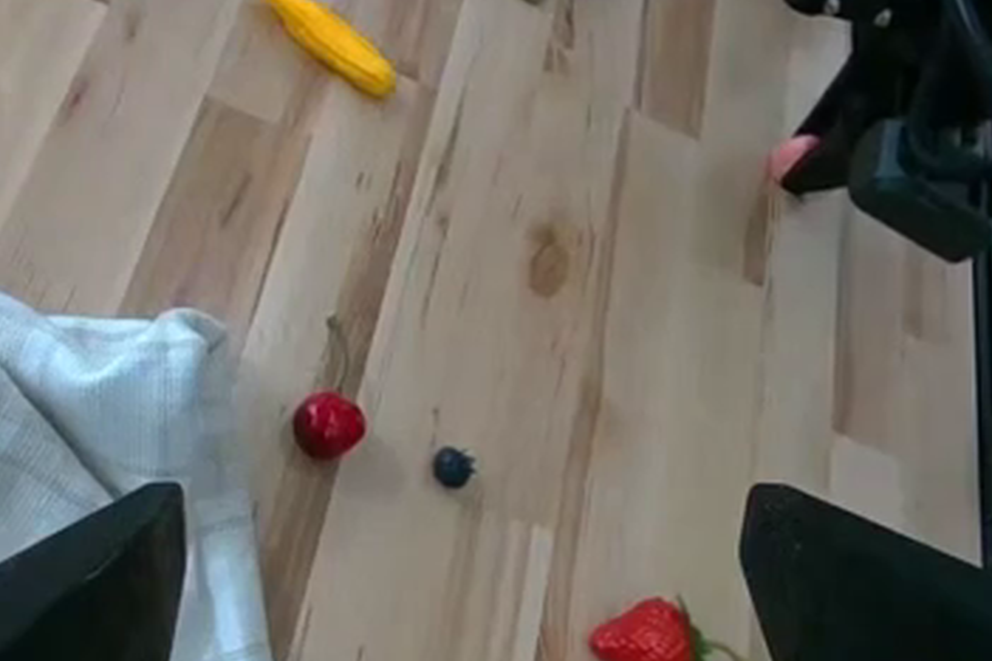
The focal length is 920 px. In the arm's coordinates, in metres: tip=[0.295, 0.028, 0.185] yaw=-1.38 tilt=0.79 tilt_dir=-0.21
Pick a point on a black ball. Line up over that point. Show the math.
Black ball: pixel (456, 464)
Going straight down, the gripper lands at: (207, 642)
Gap right in the picture: about 0.085 m
Gap up in the picture: about 0.065 m
Picture right, in the arm's axes = (cos(yaw), sin(yaw)) = (cos(-1.38), sin(-1.38)) = (0.190, -0.982)
Picture up, in the arm's axes = (-sin(yaw), cos(yaw)) = (0.982, 0.190)
Move = gap right * picture right + gap up * picture up = 0.085 * (0.190, -0.982) + 0.065 * (0.982, 0.190) = (0.080, -0.071) m
New position = tip + move = (0.295, 0.028) + (0.080, -0.071) = (0.375, -0.043) m
Distance to move = sqrt(0.080^2 + (-0.071)^2) = 0.107 m
Lined up to begin with (within 0.02 m)? 0.107 >= 0.02, so no
